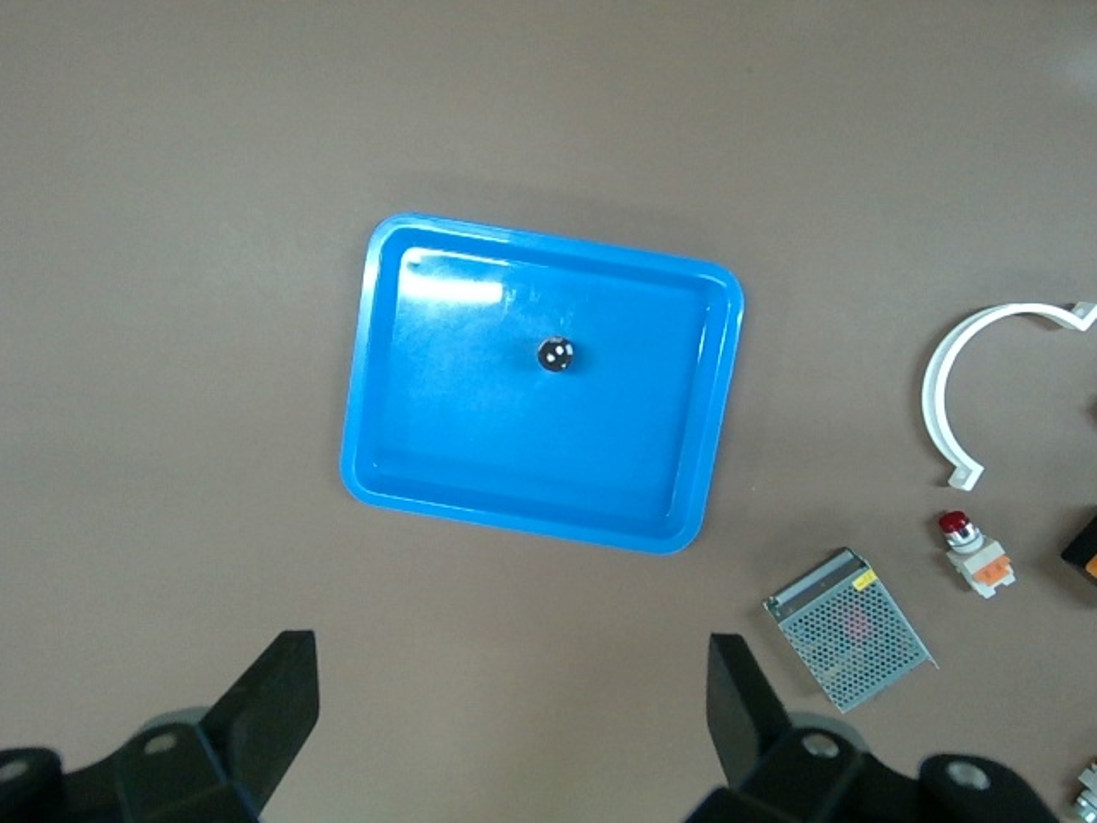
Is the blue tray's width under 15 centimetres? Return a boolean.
False

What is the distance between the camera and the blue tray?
~62.6 centimetres

